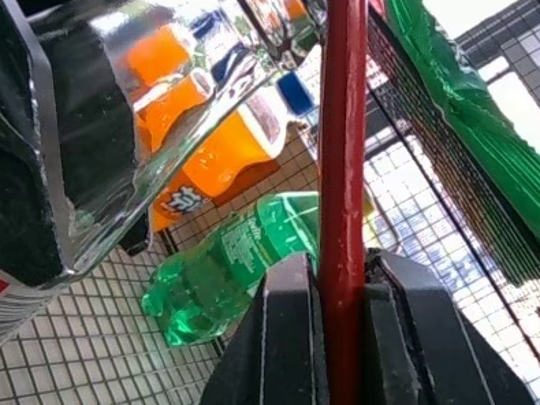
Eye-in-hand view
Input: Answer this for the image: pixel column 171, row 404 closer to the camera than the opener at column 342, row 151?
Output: No.
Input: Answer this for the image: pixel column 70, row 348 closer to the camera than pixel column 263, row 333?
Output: No.
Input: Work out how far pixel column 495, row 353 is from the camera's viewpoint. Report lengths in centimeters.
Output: 6.9 centimeters.
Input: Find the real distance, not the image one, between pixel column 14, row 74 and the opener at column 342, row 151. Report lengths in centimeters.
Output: 4.3 centimeters.
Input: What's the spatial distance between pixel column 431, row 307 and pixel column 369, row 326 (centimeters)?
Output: 0.9 centimeters.
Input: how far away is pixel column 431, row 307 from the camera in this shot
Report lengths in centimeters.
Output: 7.6 centimeters.
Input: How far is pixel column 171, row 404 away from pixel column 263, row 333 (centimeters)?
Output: 26.2 centimeters.
